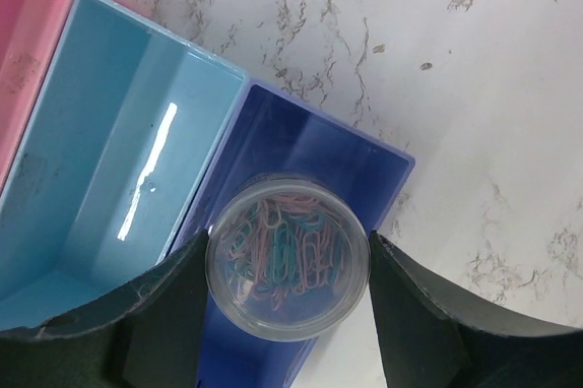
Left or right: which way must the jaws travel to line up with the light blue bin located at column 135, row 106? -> In the photo, the light blue bin located at column 135, row 106 is found to the left of the gripper.
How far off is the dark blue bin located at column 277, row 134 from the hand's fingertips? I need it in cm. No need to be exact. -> Measured from the fingertips, the dark blue bin located at column 277, row 134 is 9cm away.
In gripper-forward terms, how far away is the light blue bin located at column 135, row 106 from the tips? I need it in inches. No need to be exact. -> Ignoring sideways offset, the light blue bin located at column 135, row 106 is ahead of the fingertips along the approach axis by 4in.
